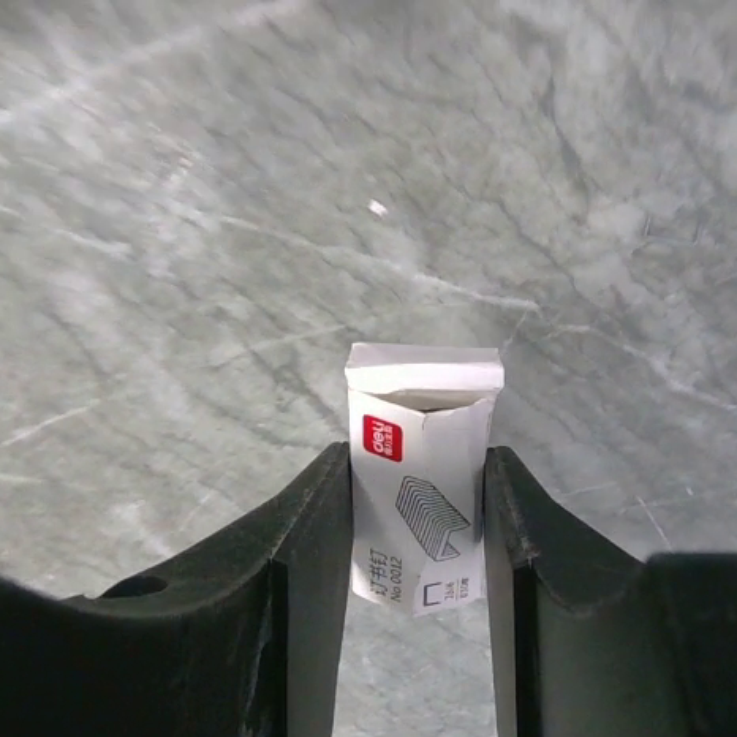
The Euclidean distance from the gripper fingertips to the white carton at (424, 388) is 29 millimetres.
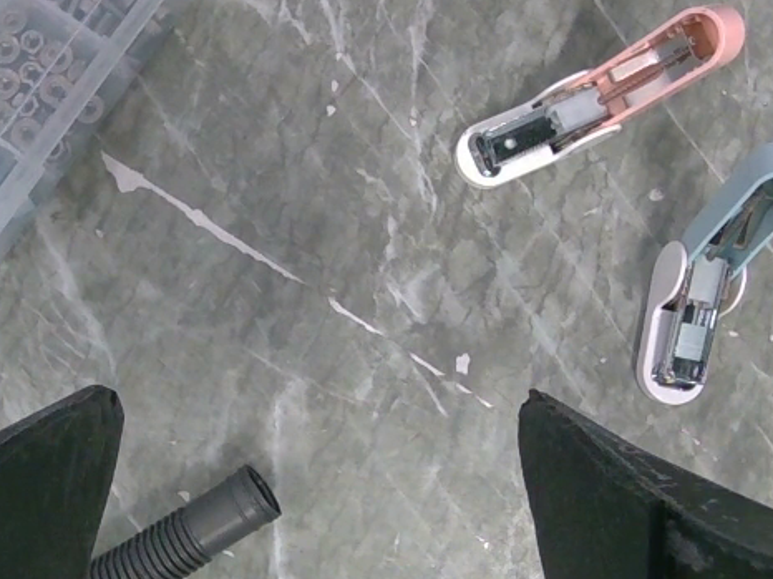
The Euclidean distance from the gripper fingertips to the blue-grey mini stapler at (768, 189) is 197 millimetres.
